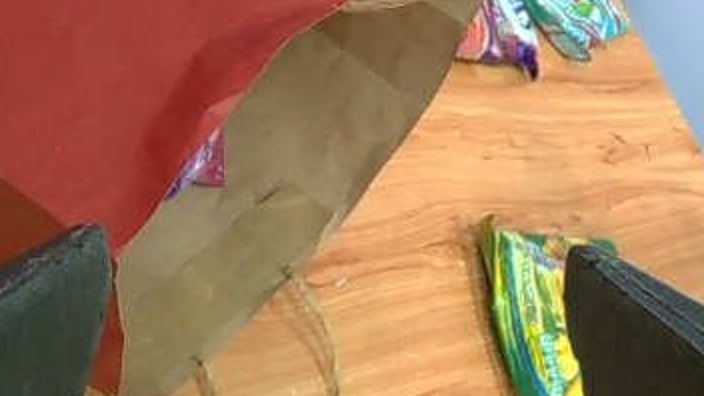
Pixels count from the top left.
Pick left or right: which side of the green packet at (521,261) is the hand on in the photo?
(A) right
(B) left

B

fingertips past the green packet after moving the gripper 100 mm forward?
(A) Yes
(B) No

B

